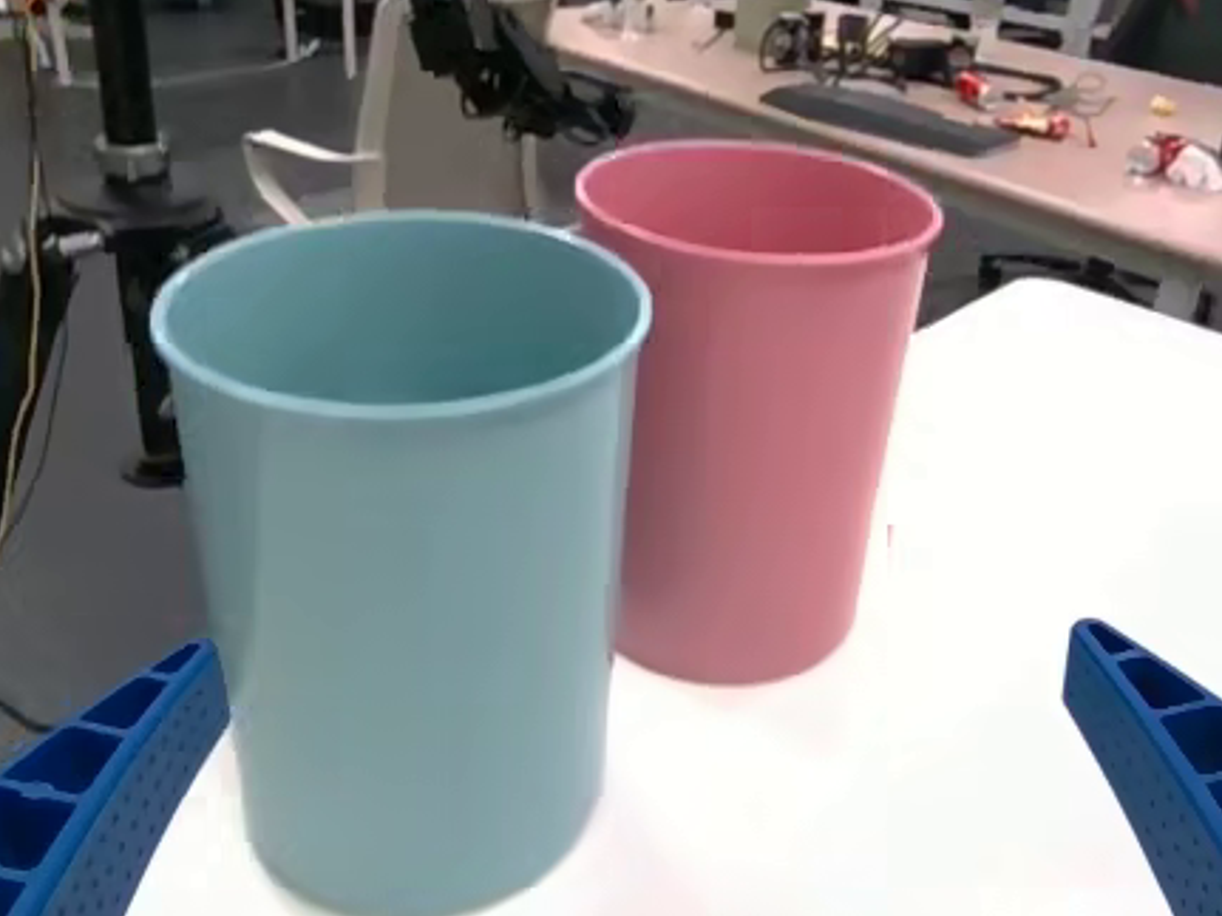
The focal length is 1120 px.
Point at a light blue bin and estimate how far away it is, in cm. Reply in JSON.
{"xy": [406, 497], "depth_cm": 32.0}
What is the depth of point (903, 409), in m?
0.791
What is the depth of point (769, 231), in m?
0.578
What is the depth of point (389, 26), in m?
1.822
